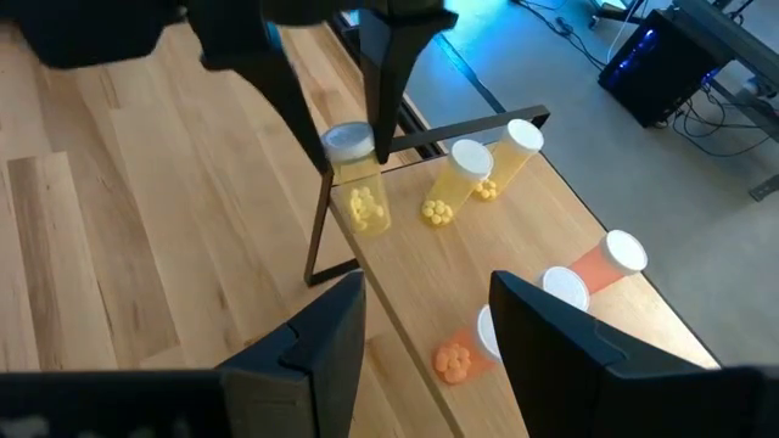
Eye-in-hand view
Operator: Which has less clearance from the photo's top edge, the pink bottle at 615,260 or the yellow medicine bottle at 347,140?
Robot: the yellow medicine bottle
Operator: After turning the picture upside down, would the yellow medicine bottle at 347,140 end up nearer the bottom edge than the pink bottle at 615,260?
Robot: yes
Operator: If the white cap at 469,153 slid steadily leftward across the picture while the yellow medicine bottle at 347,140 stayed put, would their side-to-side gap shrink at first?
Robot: yes
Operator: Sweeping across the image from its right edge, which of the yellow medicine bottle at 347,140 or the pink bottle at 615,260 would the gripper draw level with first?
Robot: the pink bottle
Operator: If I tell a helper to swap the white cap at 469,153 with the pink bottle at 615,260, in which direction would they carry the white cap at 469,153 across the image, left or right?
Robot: right
